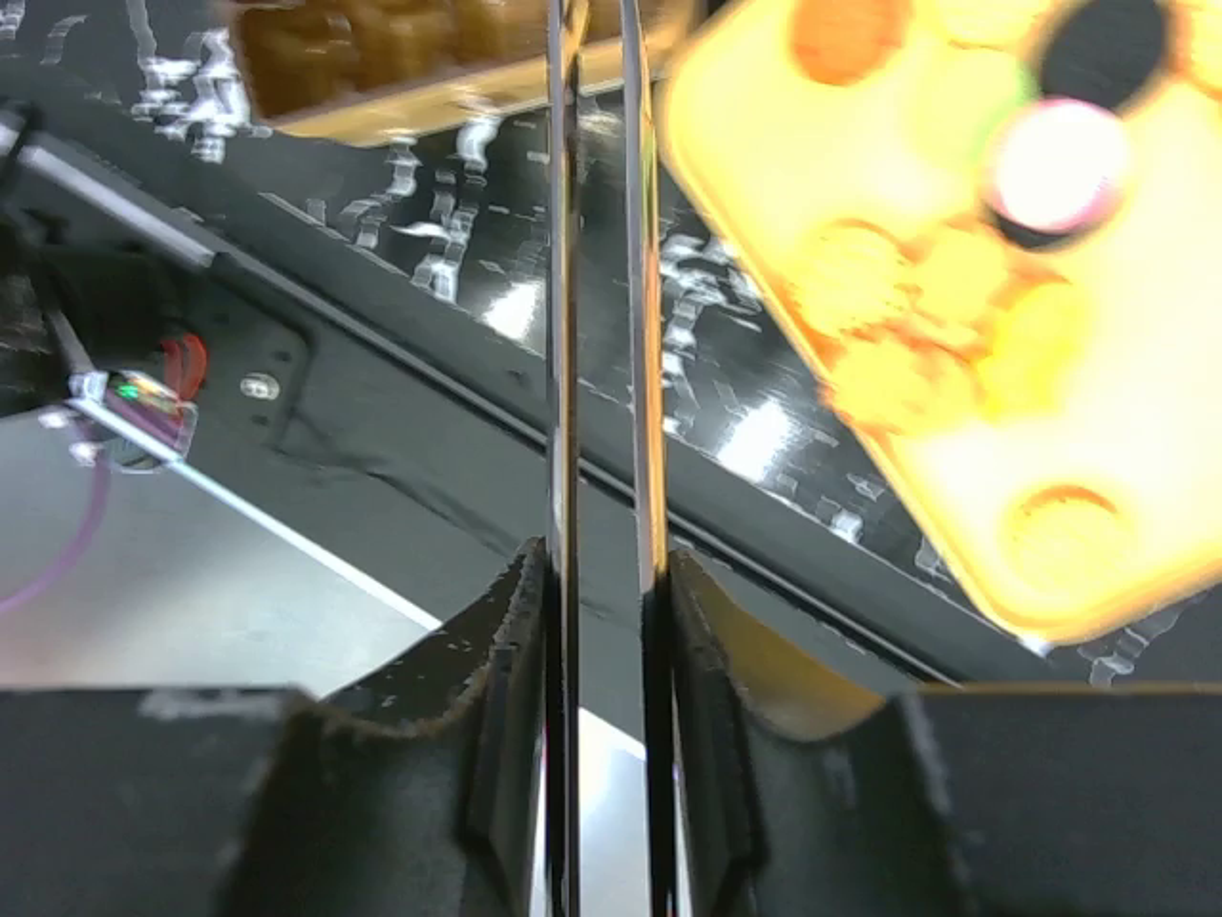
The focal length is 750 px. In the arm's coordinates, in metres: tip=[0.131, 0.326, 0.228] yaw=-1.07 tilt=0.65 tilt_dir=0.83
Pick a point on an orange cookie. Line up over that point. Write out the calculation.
Orange cookie: at (842, 42)
Spot straight below the gripper: (725, 390)
Gap right in the picture ≈ 0.044 m
Gap up in the picture ≈ 0.142 m
Picture right, in the arm's axes = (cos(yaw), sin(yaw)) = (cos(-1.07), sin(-1.07)) = (0.480, -0.877)
Picture up, in the arm's axes = (-sin(yaw), cos(yaw)) = (0.877, 0.480)
Move = gap right × picture right + gap up × picture up = 0.044 × (0.480, -0.877) + 0.142 × (0.877, 0.480) = (0.146, 0.030) m
New position = tip + move = (0.131, 0.326) + (0.146, 0.030) = (0.277, 0.356) m
Distance to move = √(0.146² + 0.030²) = 0.149 m
Already lined up (within 0.02 m)? 0.149 ≥ 0.02, so no
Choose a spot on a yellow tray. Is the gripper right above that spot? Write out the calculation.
Yellow tray: at (1072, 514)
Spot straight below the gripper: (725, 390)
Gap right in the picture ≈ 0.152 m
Gap up in the picture ≈ -0.047 m
Picture right, in the arm's axes = (cos(yaw), sin(yaw)) = (cos(-1.07), sin(-1.07)) = (0.480, -0.877)
Picture up, in the arm's axes = (-sin(yaw), cos(yaw)) = (0.877, 0.480)
Move = gap right × picture right + gap up × picture up = 0.152 × (0.480, -0.877) + (-0.047) × (0.877, 0.480) = (0.032, -0.156) m
New position = tip + move = (0.131, 0.326) + (0.032, -0.156) = (0.163, 0.170) m
Distance to move = √(0.032² + (-0.156)²) = 0.159 m
Lined up (within 0.02 m)? 0.159 ≥ 0.02, so no
